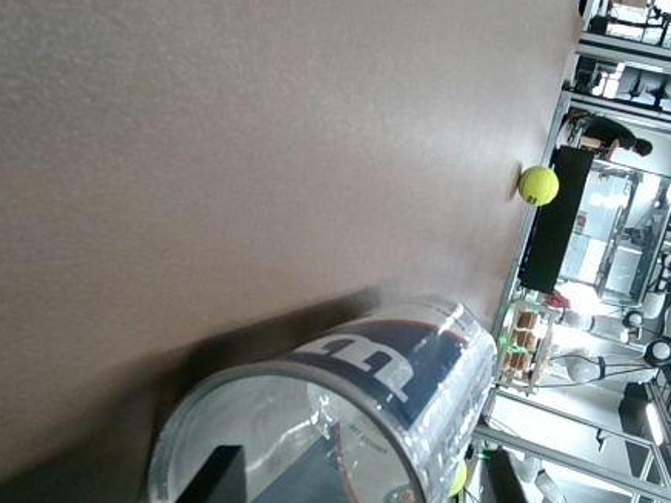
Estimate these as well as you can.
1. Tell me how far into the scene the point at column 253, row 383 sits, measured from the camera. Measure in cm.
Roughly 18.5 cm.
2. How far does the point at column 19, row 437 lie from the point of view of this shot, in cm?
Around 11.3 cm.
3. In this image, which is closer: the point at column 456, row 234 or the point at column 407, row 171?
That would be the point at column 407, row 171.
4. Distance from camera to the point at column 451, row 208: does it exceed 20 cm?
Yes.
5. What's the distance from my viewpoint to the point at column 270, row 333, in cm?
20.7 cm or so.
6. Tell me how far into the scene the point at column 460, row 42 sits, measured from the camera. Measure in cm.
Its depth is about 34.0 cm.
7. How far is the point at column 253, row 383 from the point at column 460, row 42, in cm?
Roughly 24.4 cm in a straight line.
